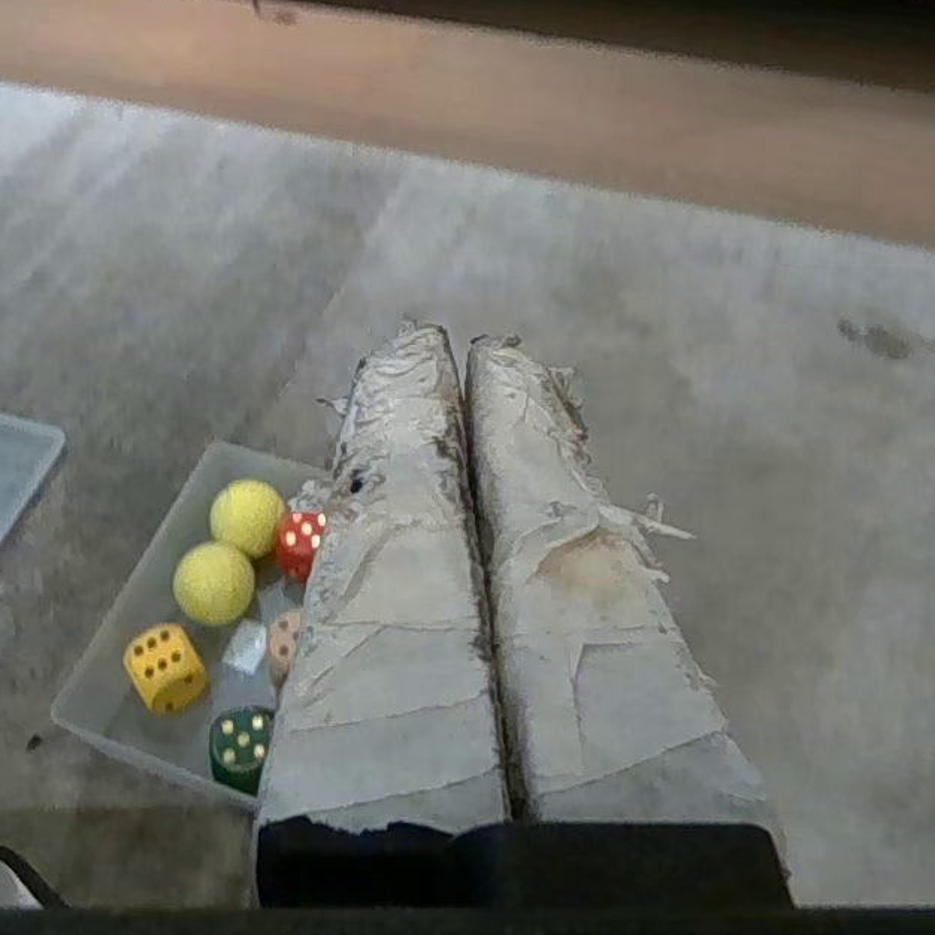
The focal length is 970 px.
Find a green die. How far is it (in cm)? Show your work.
Pixel: (242, 728)
Edges: (231, 786), (244, 707)
Size in the image = sqrt((244 - 231)^2 + (786 - 707)^2) = 80 px
Actual size ≈ 5.5 cm
Depth = focal length * actual size / size in the image = 970 * 5.5 / 80 = 66.7 cm
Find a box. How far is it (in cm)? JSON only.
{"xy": [156, 743], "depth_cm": 75.5}
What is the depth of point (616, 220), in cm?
110.1
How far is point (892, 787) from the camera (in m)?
0.69
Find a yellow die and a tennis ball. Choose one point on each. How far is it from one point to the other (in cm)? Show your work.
Yellow die: pixel (163, 660), depth ≈ 73.9 cm
Tennis ball: pixel (215, 571), depth ≈ 78.0 cm
Gap across the image ≈ 7.1 cm
Depth gap = 78.0 - 73.9 = 4.1 cm
Straight-line distance = sqrt(gap across the image^2 + depth gap^2) = sqrt(7.1^2 + 4.1^2) = 8.2 cm
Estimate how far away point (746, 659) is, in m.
0.76
